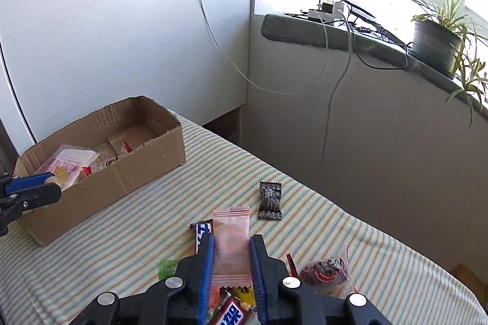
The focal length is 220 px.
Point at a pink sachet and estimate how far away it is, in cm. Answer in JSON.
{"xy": [232, 271], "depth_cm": 11.6}
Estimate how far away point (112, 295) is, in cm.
6.6
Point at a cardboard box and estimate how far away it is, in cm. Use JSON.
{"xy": [154, 132], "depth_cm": 37.2}
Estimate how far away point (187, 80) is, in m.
0.51
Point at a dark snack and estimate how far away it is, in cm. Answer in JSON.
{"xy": [270, 190], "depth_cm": 27.5}
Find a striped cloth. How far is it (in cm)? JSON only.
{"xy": [115, 252], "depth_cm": 21.9}
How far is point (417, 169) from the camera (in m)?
0.41
